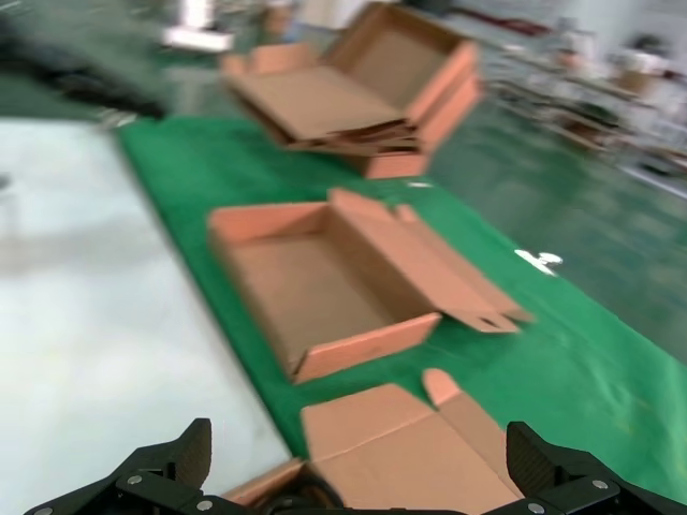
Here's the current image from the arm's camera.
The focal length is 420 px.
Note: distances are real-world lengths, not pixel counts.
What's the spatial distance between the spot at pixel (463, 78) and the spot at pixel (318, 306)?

58.3 centimetres

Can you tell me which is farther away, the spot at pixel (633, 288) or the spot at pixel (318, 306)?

the spot at pixel (633, 288)

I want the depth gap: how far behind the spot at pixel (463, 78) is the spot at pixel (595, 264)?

201.7 centimetres

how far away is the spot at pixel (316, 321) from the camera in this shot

50.0 centimetres

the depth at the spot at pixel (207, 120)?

89.3 centimetres

